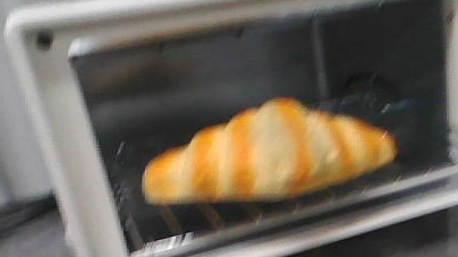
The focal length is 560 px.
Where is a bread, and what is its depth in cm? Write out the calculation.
Location: (281, 150)
Endpoints: (143, 188), (366, 123)
Size in pixels = sqrt((366 - 143)^2 + (188 - 123)^2) = 232 px
Physical size: about 14.4 cm
Distance = focal length * physical size / size in pixels = 560 * 14.4 / 232 = 34.8 cm
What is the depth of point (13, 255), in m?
0.505
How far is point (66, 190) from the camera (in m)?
0.303
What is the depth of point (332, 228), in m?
0.381
